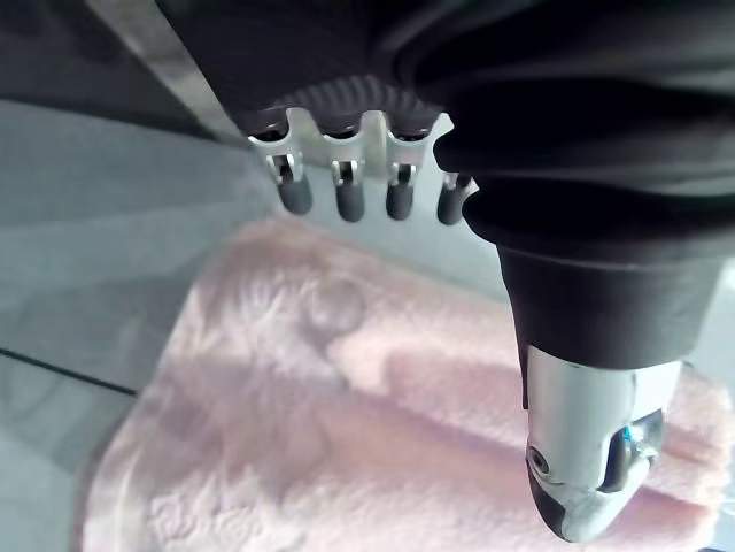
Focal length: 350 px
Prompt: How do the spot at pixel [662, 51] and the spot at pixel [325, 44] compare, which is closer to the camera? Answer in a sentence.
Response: When the spot at pixel [662, 51] and the spot at pixel [325, 44] are compared by distance to the camera, the closer is the spot at pixel [662, 51].

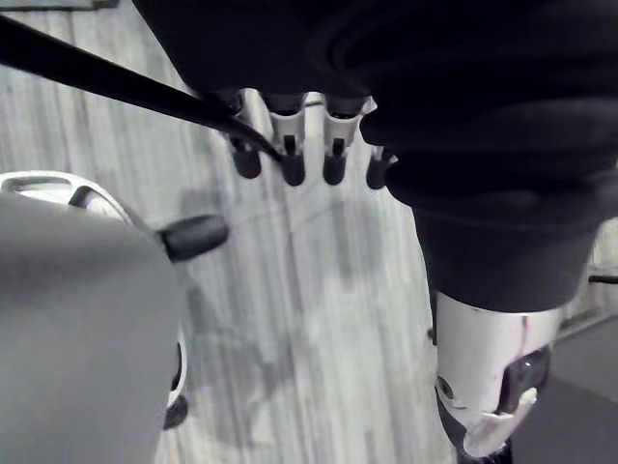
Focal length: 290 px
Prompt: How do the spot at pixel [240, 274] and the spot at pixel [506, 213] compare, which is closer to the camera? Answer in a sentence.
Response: When the spot at pixel [240, 274] and the spot at pixel [506, 213] are compared by distance to the camera, the closer is the spot at pixel [506, 213].

